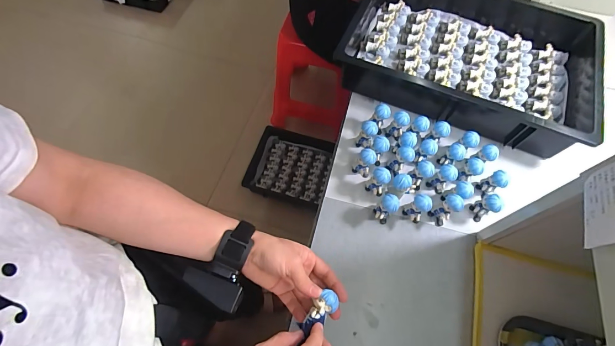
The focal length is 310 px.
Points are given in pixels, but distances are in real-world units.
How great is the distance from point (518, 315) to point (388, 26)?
22.97 inches

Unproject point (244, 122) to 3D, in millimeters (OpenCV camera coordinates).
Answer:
(-383, -306, 1885)

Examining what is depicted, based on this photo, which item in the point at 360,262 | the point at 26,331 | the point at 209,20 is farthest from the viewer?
the point at 209,20

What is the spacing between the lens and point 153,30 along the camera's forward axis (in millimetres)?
1835

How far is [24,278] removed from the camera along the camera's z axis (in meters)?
0.195

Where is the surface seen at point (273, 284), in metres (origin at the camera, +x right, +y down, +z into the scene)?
(-0.042, 0.139, 0.387)

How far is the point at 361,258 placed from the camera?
487 millimetres

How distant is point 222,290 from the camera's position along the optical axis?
35.1cm

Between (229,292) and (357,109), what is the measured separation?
42.0cm

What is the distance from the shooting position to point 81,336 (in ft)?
0.746

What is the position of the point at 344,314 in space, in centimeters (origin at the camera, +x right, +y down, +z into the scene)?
(5.3, 20.3, 44.5)

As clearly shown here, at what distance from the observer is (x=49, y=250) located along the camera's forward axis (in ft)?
0.711

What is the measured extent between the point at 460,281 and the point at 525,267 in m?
0.103

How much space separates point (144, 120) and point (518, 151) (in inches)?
76.07

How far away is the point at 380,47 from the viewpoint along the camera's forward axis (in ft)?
2.112

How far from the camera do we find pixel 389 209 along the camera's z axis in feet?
1.522

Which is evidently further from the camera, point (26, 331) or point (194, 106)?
point (194, 106)

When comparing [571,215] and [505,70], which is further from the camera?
[505,70]

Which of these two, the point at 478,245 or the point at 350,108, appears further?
the point at 350,108

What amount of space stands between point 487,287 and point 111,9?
7.492ft

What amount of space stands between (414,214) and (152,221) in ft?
1.202

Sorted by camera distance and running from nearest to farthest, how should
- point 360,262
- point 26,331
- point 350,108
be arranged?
point 26,331 → point 360,262 → point 350,108

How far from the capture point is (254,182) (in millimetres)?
1326
